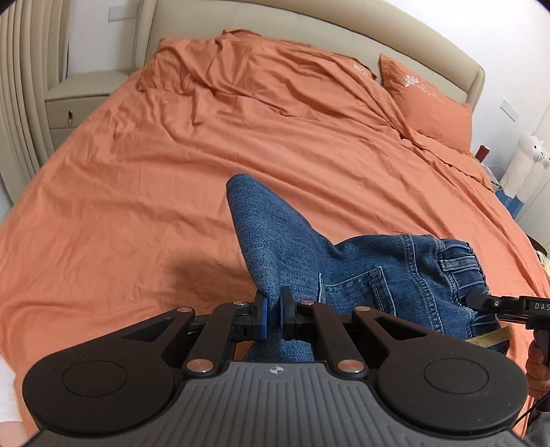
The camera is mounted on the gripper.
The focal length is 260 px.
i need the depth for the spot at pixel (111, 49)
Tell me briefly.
In camera coordinates, the spot at pixel (111, 49) has a depth of 84.1 cm.
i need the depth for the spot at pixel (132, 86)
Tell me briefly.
In camera coordinates, the spot at pixel (132, 86) has a depth of 71.2 cm.
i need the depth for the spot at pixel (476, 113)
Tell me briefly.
In camera coordinates, the spot at pixel (476, 113) has a depth of 121.2 cm.
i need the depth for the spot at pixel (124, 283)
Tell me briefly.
In camera coordinates, the spot at pixel (124, 283) has a depth of 26.2 cm.
